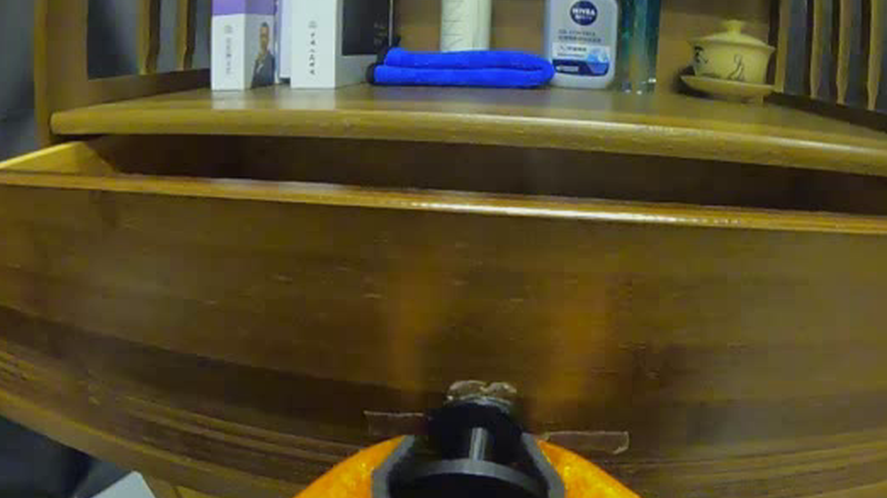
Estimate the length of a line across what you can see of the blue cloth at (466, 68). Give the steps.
Actual span ~ 13.3 cm
Endpoints: (373, 67), (554, 70)
Span in pixels = sqrt((554 - 373)**2 + (70 - 67)**2) = 181 px
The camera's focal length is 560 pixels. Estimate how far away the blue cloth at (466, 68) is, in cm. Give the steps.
Depth = focal length * actual span / span in pixels = 560 * 13.3 / 181 = 41.1 cm
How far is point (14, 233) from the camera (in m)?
0.143
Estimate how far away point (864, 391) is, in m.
0.135
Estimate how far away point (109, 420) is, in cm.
16.5
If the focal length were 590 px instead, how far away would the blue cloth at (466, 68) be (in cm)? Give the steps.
Depth = focal length * actual span / span in pixels = 590 * 13.3 / 181 = 43.4 cm
